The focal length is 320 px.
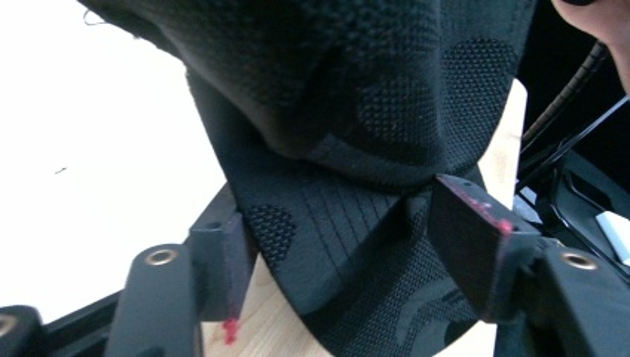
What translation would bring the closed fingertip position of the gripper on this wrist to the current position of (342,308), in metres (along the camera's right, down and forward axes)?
(0.000, 0.040, 0.004)

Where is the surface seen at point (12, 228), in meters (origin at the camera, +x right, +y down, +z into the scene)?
(-0.129, 0.021, 0.136)

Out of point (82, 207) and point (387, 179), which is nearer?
point (387, 179)

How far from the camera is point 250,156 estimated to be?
0.270 ft

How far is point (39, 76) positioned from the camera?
176 millimetres

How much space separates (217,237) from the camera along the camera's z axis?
0.236 feet

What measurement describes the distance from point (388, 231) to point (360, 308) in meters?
0.039

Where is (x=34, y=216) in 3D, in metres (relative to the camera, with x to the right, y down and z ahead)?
(-0.124, 0.017, 0.141)

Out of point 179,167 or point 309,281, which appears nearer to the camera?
point 309,281

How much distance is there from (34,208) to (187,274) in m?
0.129

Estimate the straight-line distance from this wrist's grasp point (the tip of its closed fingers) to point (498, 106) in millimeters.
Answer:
67

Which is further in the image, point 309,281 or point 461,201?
point 309,281

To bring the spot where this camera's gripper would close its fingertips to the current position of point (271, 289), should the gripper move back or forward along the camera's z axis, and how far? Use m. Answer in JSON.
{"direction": "forward", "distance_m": 0.051}

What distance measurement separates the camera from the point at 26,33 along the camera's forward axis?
180mm

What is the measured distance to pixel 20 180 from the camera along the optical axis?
0.146 meters

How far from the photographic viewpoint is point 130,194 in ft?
0.534

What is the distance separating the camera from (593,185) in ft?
2.987

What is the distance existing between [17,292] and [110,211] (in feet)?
0.146

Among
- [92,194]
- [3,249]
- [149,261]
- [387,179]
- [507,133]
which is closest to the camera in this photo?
[149,261]

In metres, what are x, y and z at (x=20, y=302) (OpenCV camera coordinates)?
(-0.117, 0.049, 0.127)

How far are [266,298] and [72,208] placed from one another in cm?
10.1

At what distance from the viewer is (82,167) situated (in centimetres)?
16.0

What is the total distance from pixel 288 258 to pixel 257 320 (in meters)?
0.075

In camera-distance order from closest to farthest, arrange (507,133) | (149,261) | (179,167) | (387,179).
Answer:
(149,261) < (387,179) < (179,167) < (507,133)

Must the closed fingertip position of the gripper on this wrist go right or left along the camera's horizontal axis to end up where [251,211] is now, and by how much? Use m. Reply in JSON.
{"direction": "left", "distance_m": 0.026}

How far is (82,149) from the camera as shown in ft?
0.540

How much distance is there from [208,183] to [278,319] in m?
0.082
